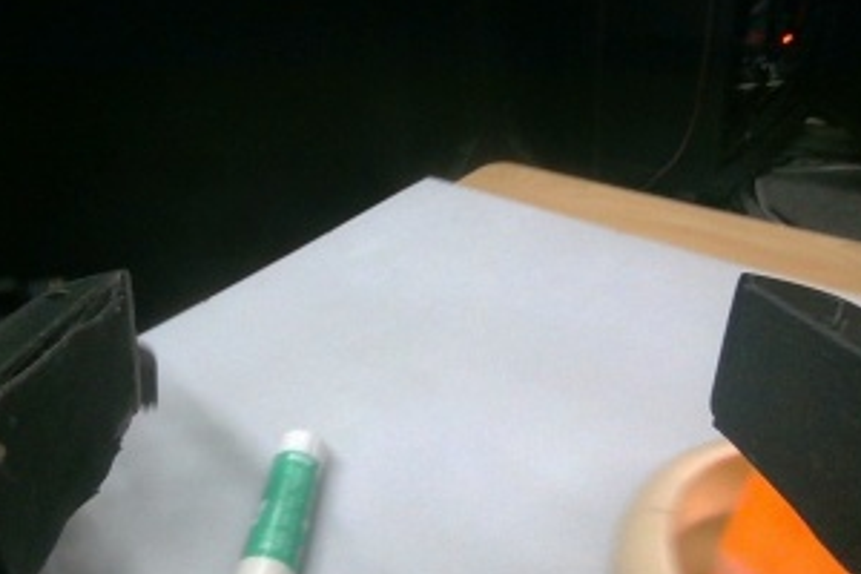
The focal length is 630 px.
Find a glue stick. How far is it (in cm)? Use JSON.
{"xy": [276, 515], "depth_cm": 27.3}
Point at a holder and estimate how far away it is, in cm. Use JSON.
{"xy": [678, 529], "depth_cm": 16.2}
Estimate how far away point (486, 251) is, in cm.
47.5
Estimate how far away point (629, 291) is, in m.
0.404
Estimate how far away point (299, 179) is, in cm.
115.6
